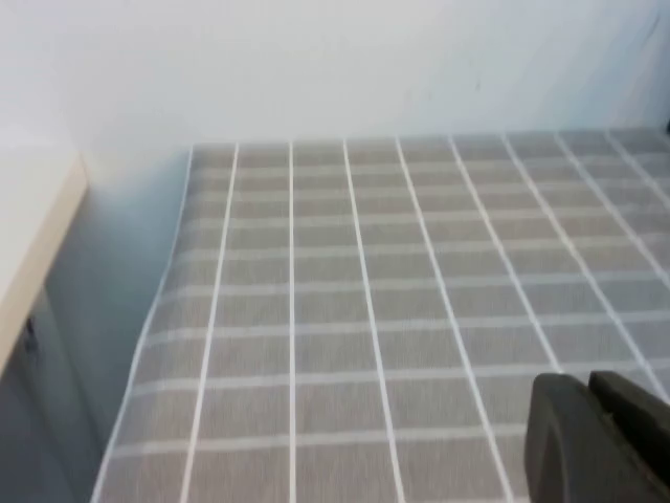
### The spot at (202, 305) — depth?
About 406 millimeters from the camera.

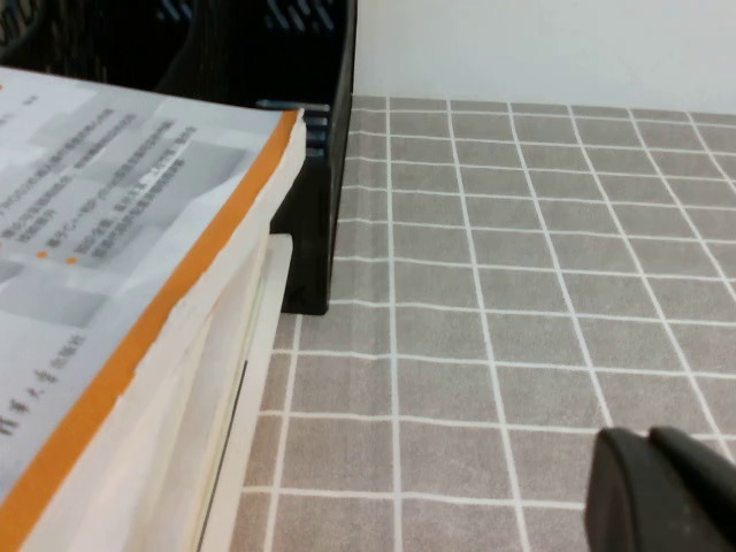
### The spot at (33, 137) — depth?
About 226 millimeters from the camera.

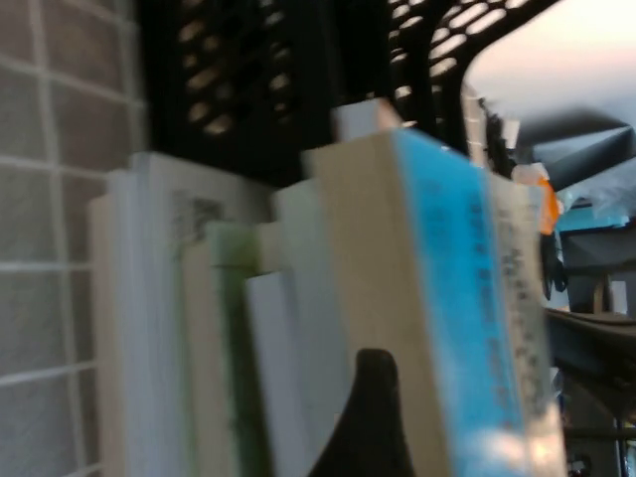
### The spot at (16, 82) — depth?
About 243 millimeters from the camera.

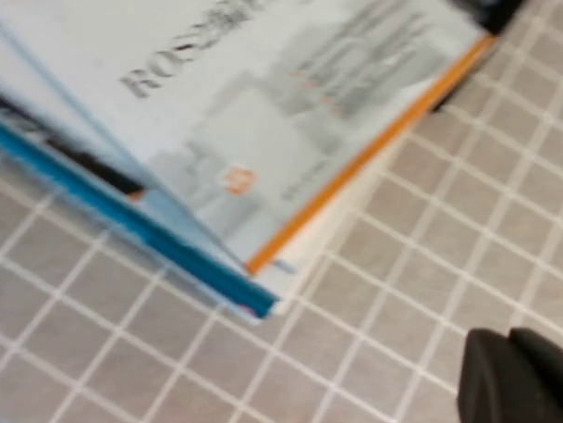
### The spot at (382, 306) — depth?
About 398 millimeters from the camera.

